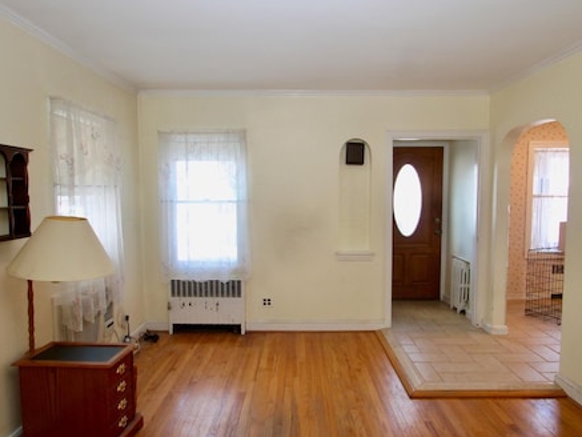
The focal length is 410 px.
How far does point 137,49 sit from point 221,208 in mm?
1659

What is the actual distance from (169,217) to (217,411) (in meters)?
2.09

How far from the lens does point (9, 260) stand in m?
2.37

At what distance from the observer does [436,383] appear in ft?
10.0

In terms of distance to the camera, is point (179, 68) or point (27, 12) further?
point (179, 68)

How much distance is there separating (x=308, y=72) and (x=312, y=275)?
2.03 metres

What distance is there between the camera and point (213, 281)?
14.4 feet

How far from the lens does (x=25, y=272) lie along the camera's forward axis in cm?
214

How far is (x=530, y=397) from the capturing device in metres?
2.91

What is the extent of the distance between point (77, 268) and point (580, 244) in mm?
3195

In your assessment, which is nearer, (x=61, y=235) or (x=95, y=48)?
(x=61, y=235)

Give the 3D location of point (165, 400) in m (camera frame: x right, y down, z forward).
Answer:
(-0.90, 1.32, 2.97)

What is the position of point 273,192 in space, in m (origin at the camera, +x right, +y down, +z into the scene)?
(-0.18, -0.27, 4.36)

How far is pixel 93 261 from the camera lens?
2.26m

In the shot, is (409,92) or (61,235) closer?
(61,235)

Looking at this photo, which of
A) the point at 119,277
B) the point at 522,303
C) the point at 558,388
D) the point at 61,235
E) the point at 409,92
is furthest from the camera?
the point at 522,303

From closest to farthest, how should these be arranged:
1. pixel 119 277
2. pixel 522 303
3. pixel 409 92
pixel 119 277 → pixel 409 92 → pixel 522 303

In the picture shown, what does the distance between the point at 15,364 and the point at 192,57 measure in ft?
7.74

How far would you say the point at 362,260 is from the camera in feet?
14.4

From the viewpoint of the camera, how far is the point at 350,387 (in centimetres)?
312

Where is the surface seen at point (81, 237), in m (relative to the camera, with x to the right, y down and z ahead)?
(-1.12, 0.11, 2.27)

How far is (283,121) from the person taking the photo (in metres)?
4.32

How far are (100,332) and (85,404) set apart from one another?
3.56ft
